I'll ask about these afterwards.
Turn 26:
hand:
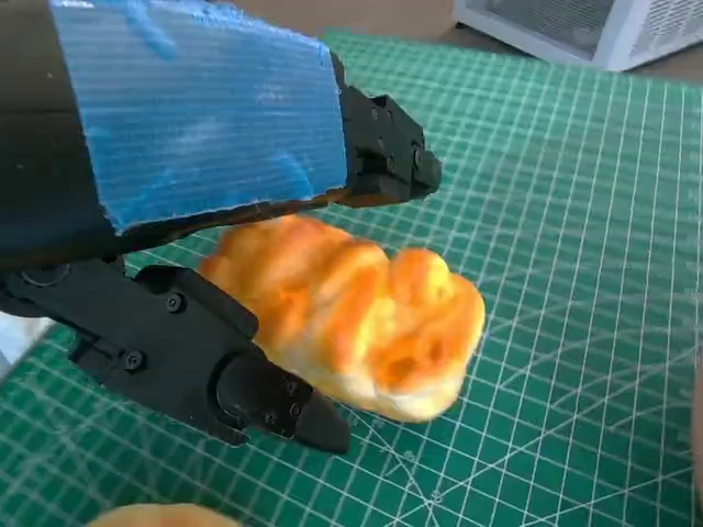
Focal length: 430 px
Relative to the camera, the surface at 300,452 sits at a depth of 15.9 centimeters.
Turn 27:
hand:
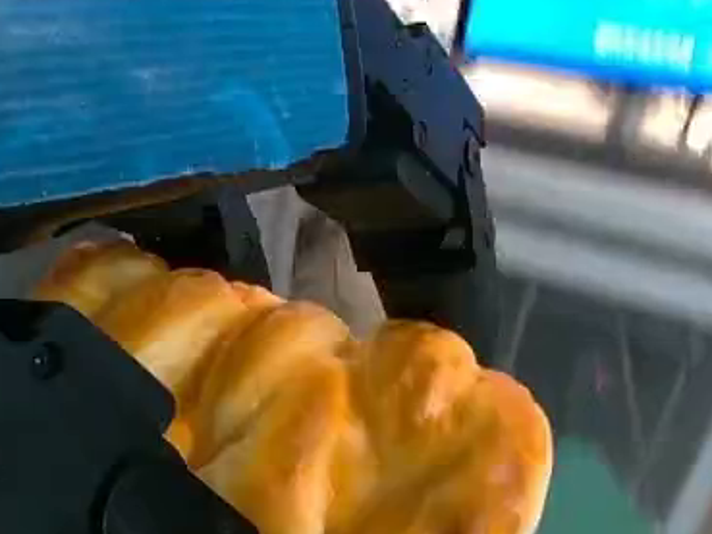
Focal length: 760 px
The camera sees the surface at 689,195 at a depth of 98.6 centimeters.
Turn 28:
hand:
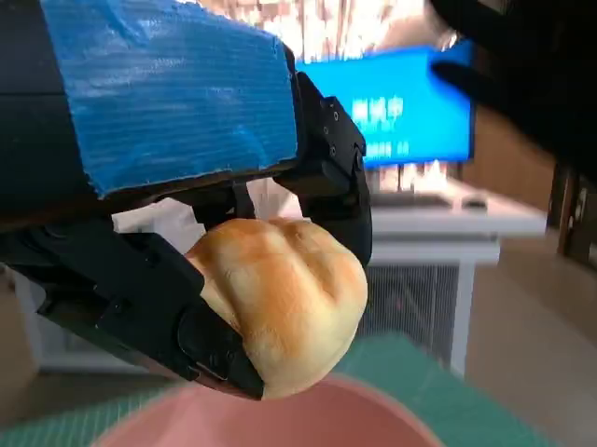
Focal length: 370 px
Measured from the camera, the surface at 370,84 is 107.3 centimeters away.
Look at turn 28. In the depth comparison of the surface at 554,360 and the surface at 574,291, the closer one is the surface at 554,360.
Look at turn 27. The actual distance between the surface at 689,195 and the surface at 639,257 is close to 10.6 centimeters.
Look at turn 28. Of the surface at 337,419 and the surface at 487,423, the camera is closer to the surface at 337,419.
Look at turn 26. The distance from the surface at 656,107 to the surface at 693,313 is 14.1 centimeters.
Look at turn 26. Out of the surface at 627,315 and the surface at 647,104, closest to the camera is the surface at 627,315.
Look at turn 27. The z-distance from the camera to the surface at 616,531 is 41.3 centimeters.
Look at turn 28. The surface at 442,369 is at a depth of 41.2 centimeters.
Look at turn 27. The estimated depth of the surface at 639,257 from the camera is 97.9 centimeters.
